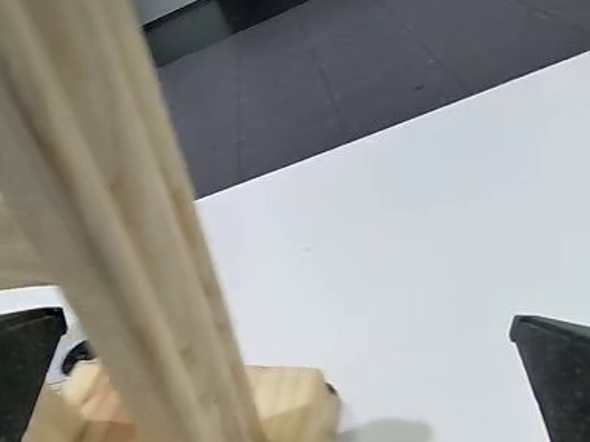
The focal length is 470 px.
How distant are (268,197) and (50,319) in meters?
0.26

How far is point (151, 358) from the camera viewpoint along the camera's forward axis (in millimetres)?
105

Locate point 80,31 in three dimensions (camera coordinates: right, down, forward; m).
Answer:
(-0.035, -0.030, 0.081)

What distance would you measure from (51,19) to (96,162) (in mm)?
22

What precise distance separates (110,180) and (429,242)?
20.0cm

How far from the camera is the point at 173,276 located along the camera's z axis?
0.11 m

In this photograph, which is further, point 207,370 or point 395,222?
point 395,222

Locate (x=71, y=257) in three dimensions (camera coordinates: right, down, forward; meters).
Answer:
(-0.043, 0.007, 0.091)

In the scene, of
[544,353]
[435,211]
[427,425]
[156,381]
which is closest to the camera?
[544,353]

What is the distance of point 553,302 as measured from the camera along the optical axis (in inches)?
7.86

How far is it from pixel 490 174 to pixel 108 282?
0.812 ft

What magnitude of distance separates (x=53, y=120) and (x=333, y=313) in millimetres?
182

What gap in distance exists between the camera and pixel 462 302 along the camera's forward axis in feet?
0.71

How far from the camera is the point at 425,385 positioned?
0.19 meters

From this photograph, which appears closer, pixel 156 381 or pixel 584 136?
pixel 156 381

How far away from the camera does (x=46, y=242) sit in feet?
0.29

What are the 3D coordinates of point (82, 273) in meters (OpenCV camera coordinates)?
(-0.043, 0.011, 0.093)

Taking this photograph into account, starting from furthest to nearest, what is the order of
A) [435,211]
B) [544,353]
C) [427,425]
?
1. [435,211]
2. [427,425]
3. [544,353]

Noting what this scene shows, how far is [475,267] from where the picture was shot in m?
0.23

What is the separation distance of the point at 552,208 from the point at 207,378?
0.671 ft

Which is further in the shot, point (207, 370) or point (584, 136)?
point (584, 136)

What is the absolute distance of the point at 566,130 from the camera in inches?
11.53

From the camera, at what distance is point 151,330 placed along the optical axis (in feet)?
0.33
